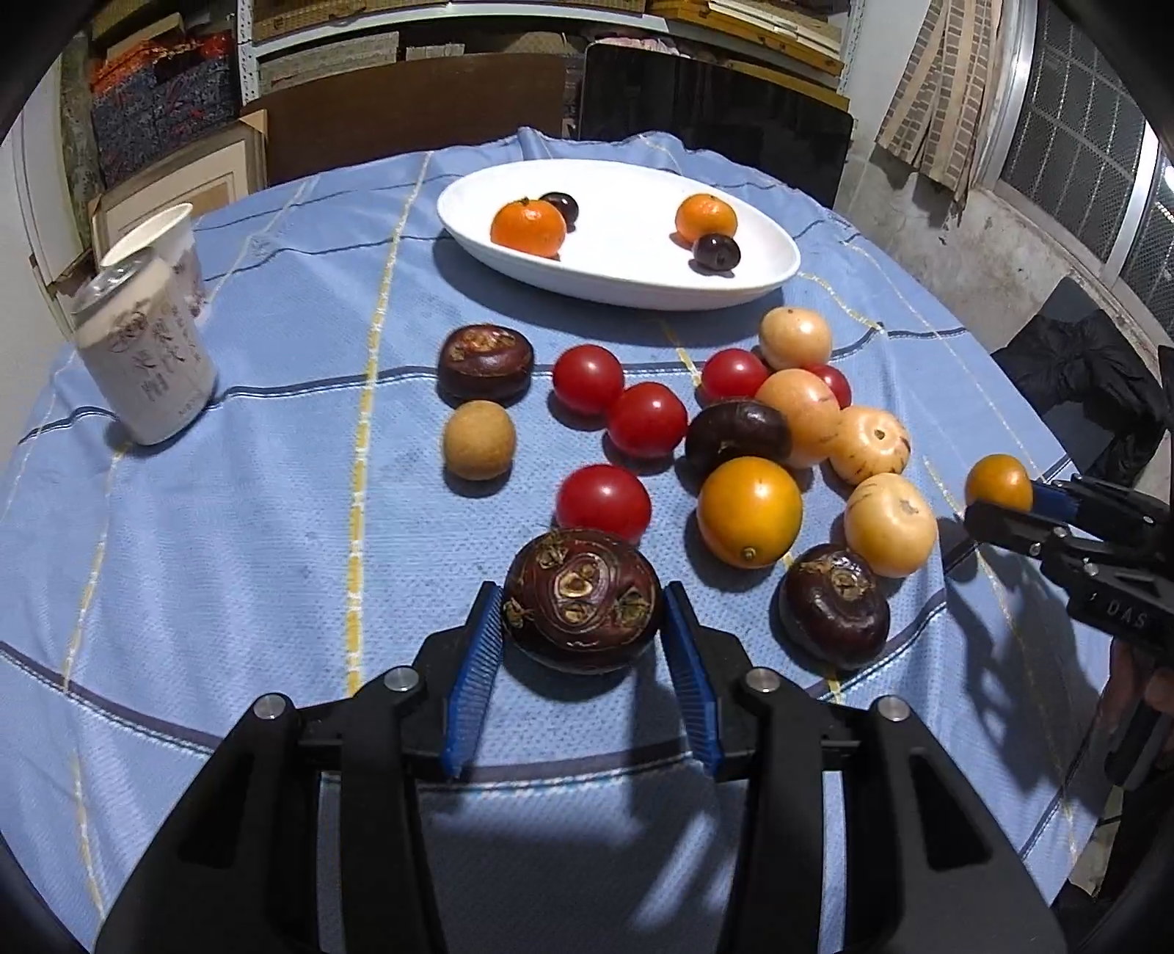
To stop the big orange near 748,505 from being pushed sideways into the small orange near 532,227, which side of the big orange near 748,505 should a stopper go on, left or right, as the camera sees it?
left

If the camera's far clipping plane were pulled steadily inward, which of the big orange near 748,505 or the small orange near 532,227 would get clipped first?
the small orange

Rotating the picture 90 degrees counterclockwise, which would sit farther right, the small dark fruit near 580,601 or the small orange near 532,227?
the small dark fruit

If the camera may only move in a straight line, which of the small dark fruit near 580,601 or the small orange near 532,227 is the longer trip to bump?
the small orange

